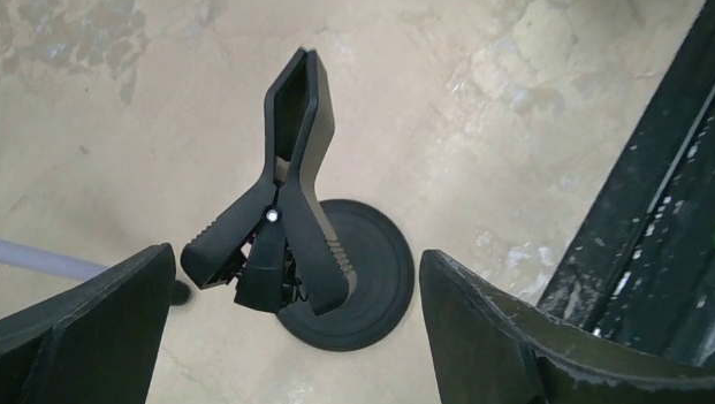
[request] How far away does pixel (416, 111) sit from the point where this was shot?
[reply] Maybe 40.0 cm.
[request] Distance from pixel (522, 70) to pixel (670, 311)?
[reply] Approximately 20.2 cm.
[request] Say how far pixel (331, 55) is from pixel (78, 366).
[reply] Roughly 36.3 cm in a straight line.
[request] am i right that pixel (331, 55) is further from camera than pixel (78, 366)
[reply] yes
